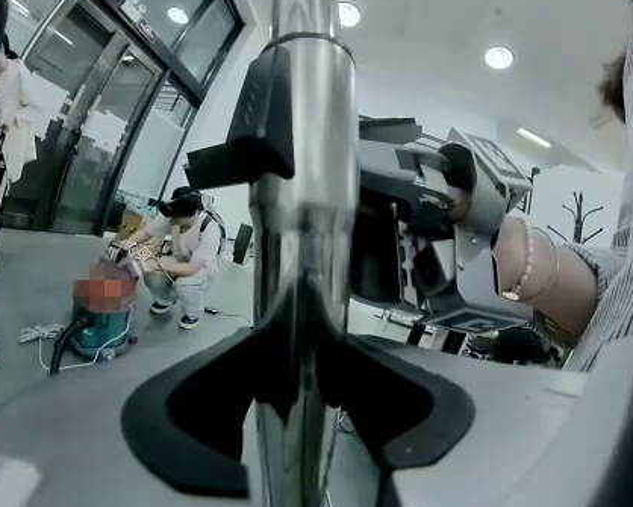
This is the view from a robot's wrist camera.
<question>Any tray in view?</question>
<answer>Nope.</answer>
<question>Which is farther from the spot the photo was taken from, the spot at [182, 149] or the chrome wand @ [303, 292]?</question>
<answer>That would be the spot at [182, 149].</answer>
